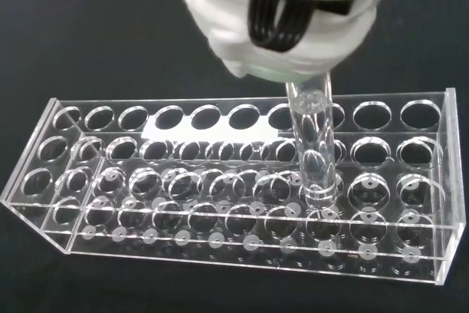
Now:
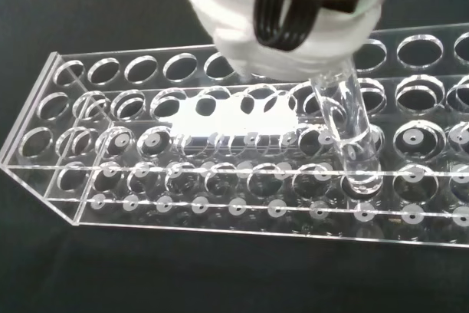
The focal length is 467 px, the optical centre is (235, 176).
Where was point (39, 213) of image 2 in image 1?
[33, 242]
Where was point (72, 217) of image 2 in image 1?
[64, 246]
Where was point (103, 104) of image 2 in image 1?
[99, 148]
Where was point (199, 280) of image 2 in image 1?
[181, 307]
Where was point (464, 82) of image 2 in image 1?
[408, 144]
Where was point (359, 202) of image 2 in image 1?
[322, 241]
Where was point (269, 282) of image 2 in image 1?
[243, 310]
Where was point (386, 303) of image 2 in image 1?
out of view
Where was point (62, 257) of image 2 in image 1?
[54, 284]
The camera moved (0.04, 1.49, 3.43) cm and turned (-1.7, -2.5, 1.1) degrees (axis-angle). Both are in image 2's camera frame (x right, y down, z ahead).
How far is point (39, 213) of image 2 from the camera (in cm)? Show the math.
Same point in image 1: (33, 242)
Lens distortion: small
Corrected for the turn = (33, 242) rotated by (1.7, 2.5, -1.1) degrees = (59, 230)
Parallax in x = 59 − 39 = 20 px
Pixels from centre = 59 − 235 = -176 px
Depth = (focal length × move right − pixels from centre × move ahead) ÷ parallax = (467 × 0.04 − (-176) × 3.43) ÷ 20 = (18.68 − (-603.68)) ÷ 20 = 622.36 ÷ 20 = 31.1 cm
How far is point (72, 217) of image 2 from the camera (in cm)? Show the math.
Same point in image 1: (64, 246)
Lens distortion: small
Corrected for the turn = (64, 246) rotated by (1.7, 2.5, -1.1) degrees = (89, 234)
Parallax in x = 89 − 72 = 17 px
Pixels from centre = 89 − 235 = -146 px
Depth = (focal length × move right − pixels from centre × move ahead) ÷ parallax = (467 × 0.04 − (-146) × 3.43) ÷ 17 = (18.68 − (-500.78)) ÷ 17 = 519.46 ÷ 17 = 30.6 cm
